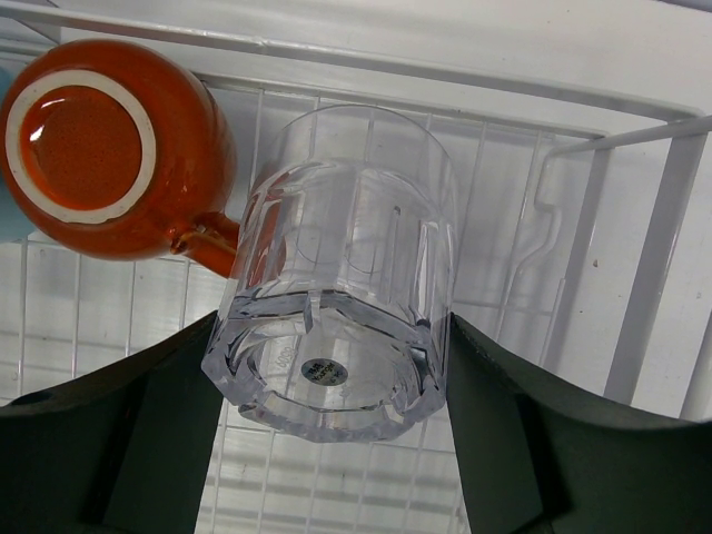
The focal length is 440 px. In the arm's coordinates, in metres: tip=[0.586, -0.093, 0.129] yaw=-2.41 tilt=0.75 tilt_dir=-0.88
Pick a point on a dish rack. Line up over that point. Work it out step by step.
Dish rack: pixel (572, 275)
Going straight down, the gripper lands at: (337, 321)
Gap right in the image ≈ 0.140 m
Gap up in the image ≈ 0.002 m
Image right, in the arm's axes = (cos(yaw), sin(yaw)) = (cos(-2.41), sin(-2.41)) = (-0.744, -0.668)
Image up, in the arm's axes = (-sin(yaw), cos(yaw)) = (0.668, -0.744)
Move = gap right · image right + gap up · image up = 0.140 · (-0.744, -0.668) + 0.002 · (0.668, -0.744) = (-0.103, -0.095) m
Goal = tip + move = (0.586, -0.093) + (-0.103, -0.095) = (0.483, -0.188) m
Length of the move = √((-0.103)² + (-0.095)²) = 0.140 m
Lined up before moving (within 0.02 m)? 0.140 ≥ 0.02, so no
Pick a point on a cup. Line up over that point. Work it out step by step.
Cup: pixel (117, 161)
Going straight down, the gripper lands at: (337, 321)
Gap right in the image ≈ -0.074 m
Gap up in the image ≈ 0.053 m
Image right, in the arm's axes = (cos(yaw), sin(yaw)) = (cos(-2.41), sin(-2.41)) = (-0.744, -0.668)
Image up, in the arm's axes = (-sin(yaw), cos(yaw)) = (0.668, -0.744)
Move = gap right · image right + gap up · image up = -0.074 · (-0.744, -0.668) + 0.053 · (0.668, -0.744) = (0.090, 0.010) m
Goal = tip + move = (0.586, -0.093) + (0.090, 0.010) = (0.676, -0.083) m
Length of the move = √(0.090² + 0.010²) = 0.091 m
Lined up before moving (within 0.02 m)? 0.091 ≥ 0.02, so no
